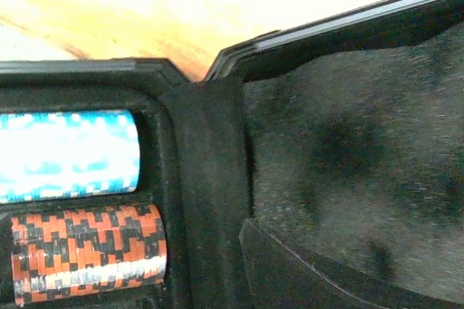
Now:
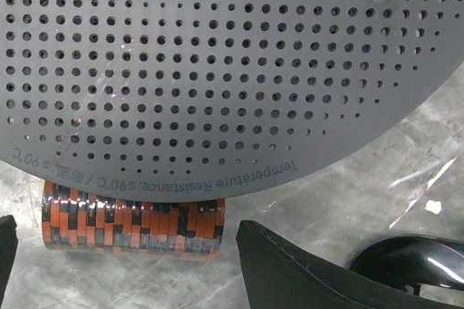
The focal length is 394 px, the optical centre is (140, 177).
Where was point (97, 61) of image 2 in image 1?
out of view
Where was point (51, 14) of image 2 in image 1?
out of view
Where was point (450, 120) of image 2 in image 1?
out of view
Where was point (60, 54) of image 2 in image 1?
out of view
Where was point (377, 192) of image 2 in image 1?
out of view
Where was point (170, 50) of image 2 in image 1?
out of view
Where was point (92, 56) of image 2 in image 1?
out of view
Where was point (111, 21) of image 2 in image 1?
out of view
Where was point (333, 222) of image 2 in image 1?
out of view
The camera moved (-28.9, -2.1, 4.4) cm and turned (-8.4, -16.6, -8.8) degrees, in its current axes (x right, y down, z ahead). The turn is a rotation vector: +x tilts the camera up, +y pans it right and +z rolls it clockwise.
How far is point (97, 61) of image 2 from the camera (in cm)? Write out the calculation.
In image 1: out of view, so can't triangulate
Depth by eye ≈ 10.8 cm
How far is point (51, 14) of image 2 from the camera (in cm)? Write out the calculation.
In image 1: out of view, so can't triangulate
Depth by eye ≈ 10.6 cm
